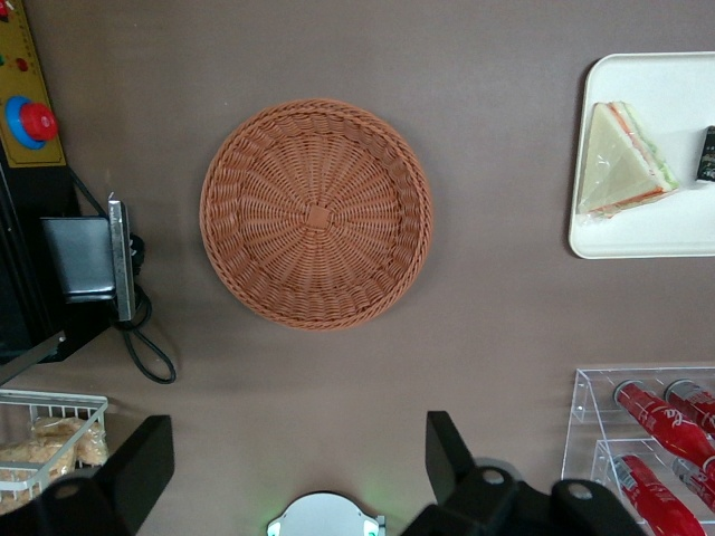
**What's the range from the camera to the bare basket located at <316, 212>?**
583mm.

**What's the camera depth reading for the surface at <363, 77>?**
552mm.

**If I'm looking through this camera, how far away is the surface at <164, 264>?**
616mm.

